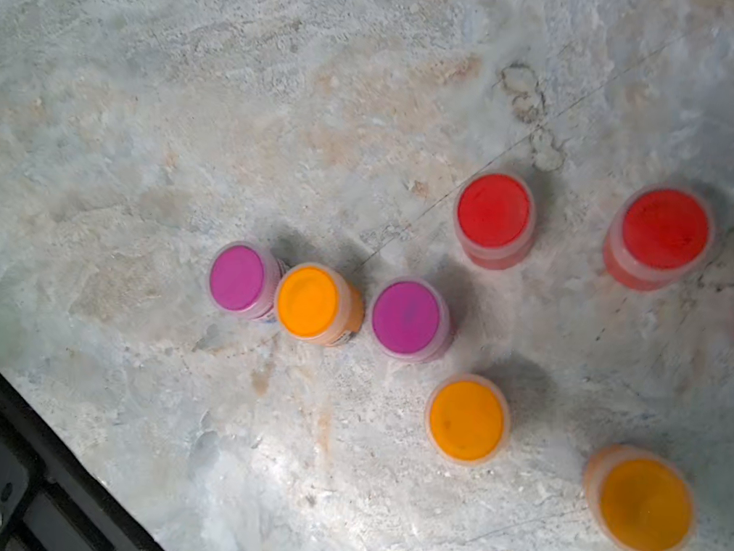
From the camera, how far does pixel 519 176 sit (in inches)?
9.22

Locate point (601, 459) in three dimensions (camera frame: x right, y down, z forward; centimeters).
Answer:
(9.0, 6.6, 18.4)

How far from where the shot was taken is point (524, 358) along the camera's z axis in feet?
0.711

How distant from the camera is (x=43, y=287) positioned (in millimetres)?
302

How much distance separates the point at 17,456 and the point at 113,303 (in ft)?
0.313

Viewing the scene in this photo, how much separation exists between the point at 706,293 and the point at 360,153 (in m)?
0.169

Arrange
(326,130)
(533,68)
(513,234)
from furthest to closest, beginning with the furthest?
(326,130) > (533,68) > (513,234)

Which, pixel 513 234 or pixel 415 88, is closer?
pixel 513 234

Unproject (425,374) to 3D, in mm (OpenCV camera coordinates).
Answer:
(28, 44, 228)

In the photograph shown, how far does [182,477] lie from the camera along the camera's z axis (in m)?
0.252

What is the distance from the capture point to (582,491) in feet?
0.655

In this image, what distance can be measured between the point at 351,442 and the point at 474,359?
0.227 ft

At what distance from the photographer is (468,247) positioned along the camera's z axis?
204 millimetres

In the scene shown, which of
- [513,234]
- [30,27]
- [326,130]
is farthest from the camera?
[30,27]

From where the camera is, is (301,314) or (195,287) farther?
(195,287)

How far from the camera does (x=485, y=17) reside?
0.255m

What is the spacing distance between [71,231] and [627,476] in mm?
320

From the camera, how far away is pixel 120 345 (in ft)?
0.914

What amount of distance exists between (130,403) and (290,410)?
9.8 cm

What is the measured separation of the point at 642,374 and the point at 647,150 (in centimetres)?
9.2

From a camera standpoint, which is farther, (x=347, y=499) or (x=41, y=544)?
(x=41, y=544)

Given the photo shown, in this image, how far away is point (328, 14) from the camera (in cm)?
28.3

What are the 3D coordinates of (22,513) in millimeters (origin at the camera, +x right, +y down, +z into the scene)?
(-196, 127, 271)
